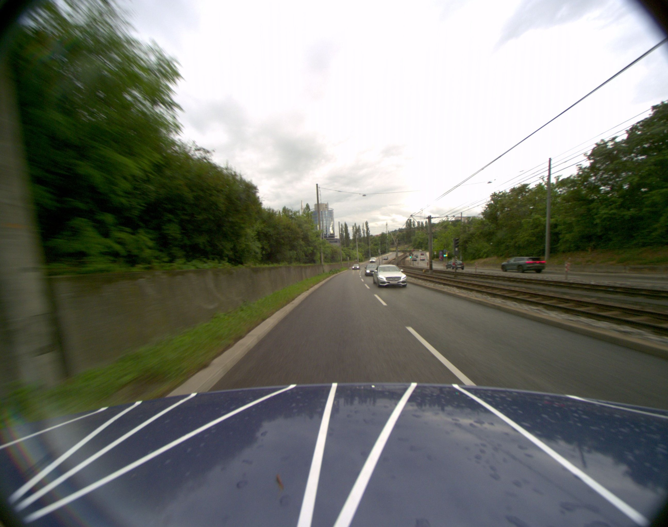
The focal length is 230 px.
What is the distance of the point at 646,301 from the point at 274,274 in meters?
14.0

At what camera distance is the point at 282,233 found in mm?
14415

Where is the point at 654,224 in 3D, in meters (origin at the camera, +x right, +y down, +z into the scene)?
(24.50, -3.22, 17.97)

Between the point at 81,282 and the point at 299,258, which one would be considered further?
the point at 299,258

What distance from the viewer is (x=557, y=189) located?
4069 cm

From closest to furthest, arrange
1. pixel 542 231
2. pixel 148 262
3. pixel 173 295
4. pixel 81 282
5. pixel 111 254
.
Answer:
pixel 81 282 → pixel 173 295 → pixel 111 254 → pixel 148 262 → pixel 542 231

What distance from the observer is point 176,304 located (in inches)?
185

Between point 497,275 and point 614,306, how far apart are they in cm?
1321

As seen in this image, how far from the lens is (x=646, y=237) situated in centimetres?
1799

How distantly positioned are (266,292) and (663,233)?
2734cm

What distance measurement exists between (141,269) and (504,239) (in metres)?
44.6

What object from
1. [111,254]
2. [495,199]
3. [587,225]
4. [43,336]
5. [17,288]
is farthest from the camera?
[495,199]

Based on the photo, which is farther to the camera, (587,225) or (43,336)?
(587,225)

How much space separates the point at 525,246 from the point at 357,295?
32.0 m

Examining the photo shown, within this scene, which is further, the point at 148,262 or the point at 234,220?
the point at 234,220

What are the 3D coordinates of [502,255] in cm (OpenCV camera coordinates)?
(2725, -167, 3813)

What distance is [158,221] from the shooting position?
6191mm

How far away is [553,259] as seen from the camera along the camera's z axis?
2635 cm

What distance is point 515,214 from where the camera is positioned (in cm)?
3364

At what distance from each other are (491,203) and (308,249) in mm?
36505

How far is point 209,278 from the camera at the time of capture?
602 cm

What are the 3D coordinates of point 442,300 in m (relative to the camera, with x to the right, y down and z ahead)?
(4.51, 1.43, 9.86)

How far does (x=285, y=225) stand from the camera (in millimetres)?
15036
